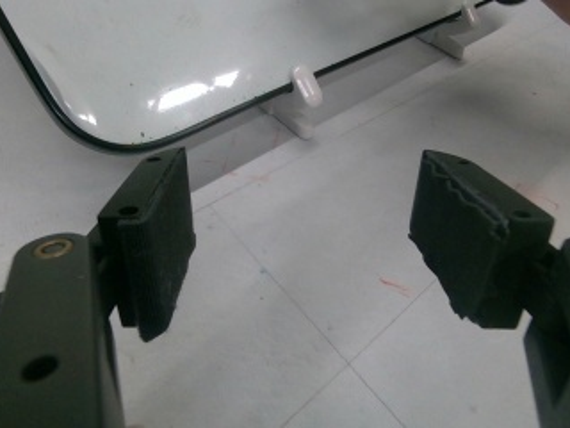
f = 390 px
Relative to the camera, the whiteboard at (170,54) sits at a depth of 16.5 cm.
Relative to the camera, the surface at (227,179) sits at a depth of 19.4 cm.
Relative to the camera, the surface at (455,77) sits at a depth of 28.8 cm.
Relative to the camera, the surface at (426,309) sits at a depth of 16.6 cm.
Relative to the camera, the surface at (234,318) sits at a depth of 15.0 cm.
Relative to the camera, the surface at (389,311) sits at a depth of 16.3 cm.
